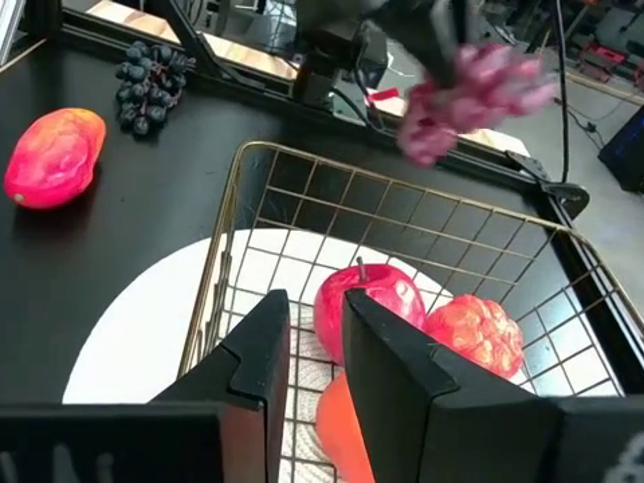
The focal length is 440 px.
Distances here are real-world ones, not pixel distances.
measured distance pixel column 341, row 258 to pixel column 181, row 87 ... 29.7 centimetres
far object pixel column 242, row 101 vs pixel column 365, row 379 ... Pixel column 242, row 101
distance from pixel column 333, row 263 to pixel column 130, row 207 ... 19.3 centimetres
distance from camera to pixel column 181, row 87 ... 52.5 centimetres
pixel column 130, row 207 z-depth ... 37.9 centimetres
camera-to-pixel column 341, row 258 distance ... 42.9 centimetres
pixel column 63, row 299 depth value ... 29.5 centimetres
